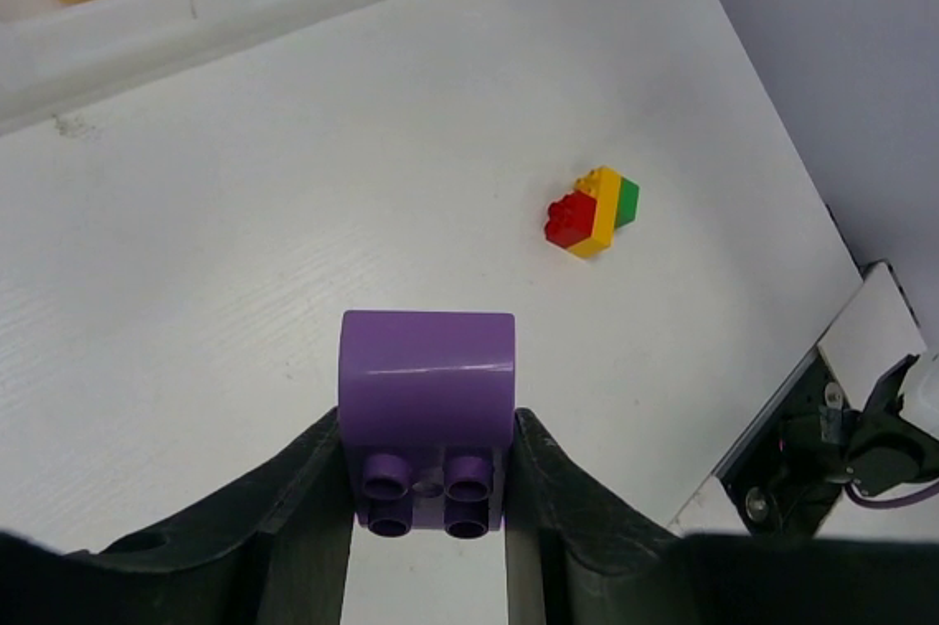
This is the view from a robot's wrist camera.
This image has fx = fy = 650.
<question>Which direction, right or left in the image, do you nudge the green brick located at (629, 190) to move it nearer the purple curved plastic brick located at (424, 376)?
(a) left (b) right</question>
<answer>a</answer>
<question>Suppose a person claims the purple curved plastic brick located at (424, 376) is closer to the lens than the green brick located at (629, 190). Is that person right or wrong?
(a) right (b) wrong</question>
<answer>a</answer>
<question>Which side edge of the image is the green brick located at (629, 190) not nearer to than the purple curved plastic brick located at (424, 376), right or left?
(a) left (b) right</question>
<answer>a</answer>
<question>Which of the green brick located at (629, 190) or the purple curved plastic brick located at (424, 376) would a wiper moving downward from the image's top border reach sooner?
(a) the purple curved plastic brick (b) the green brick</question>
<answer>b</answer>
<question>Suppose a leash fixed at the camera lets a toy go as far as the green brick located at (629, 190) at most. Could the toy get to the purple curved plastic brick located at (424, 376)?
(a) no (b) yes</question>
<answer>b</answer>
